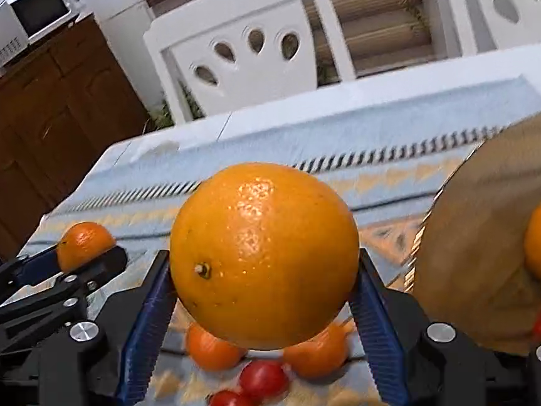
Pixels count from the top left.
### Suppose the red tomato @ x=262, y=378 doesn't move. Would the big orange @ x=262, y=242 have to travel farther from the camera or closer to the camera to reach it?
Farther

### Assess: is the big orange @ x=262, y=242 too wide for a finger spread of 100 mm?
No

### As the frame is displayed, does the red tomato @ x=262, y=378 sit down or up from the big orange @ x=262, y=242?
Down

